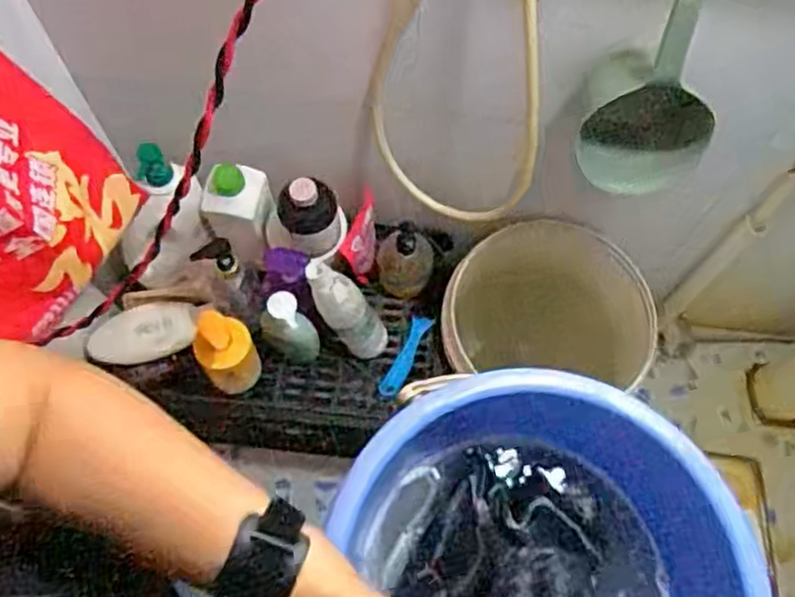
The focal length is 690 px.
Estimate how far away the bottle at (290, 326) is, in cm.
100.1
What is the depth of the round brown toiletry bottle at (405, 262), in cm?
105.2
